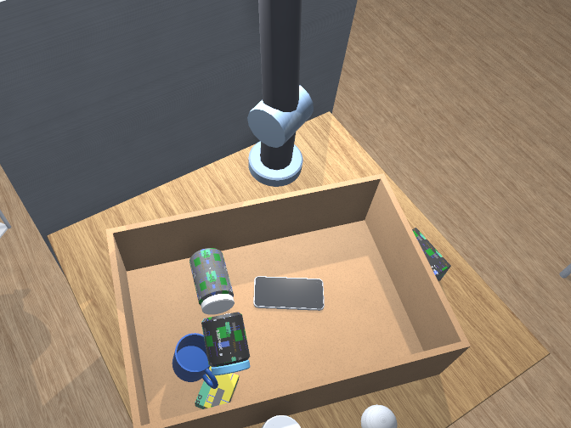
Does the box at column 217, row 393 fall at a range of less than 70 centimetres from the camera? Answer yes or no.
No
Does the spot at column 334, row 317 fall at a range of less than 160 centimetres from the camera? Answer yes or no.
Yes
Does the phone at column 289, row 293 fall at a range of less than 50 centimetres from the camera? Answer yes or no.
No
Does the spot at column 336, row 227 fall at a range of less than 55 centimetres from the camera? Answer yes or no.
No
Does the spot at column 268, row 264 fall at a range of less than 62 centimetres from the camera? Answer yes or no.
No
